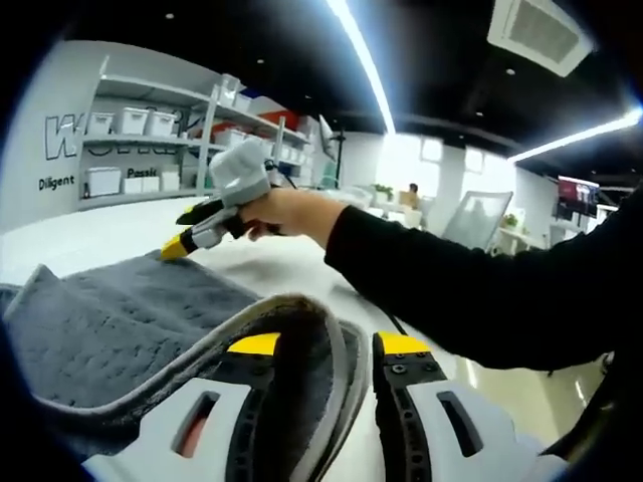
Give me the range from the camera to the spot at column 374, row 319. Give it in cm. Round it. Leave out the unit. 22
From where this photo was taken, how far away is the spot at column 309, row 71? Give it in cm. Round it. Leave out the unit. 250
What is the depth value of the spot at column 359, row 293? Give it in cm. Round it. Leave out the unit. 28
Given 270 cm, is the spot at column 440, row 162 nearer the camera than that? no
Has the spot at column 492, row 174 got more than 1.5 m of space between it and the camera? yes
